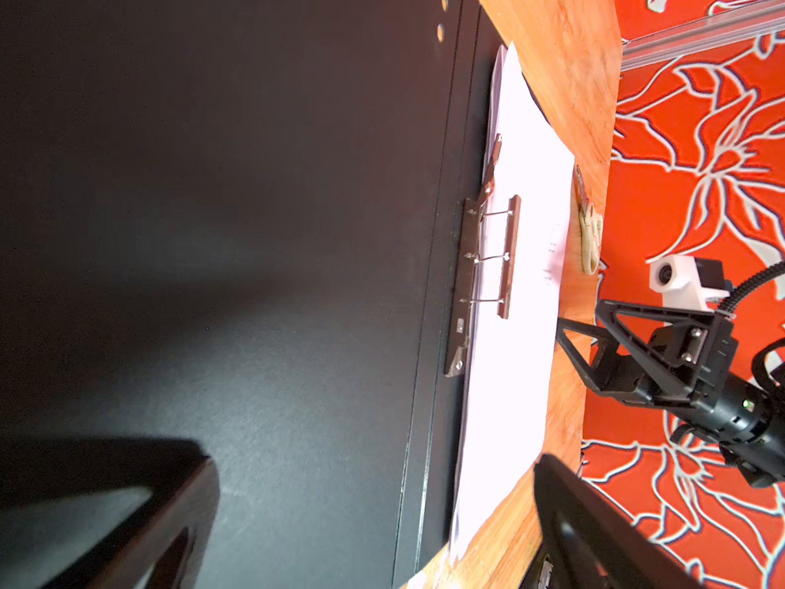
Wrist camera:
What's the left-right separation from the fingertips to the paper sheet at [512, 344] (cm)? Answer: right by 12.2 centimeters
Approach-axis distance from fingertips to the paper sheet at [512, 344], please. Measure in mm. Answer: 160 millimeters
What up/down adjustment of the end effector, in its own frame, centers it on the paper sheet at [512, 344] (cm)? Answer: down by 7.5 centimeters
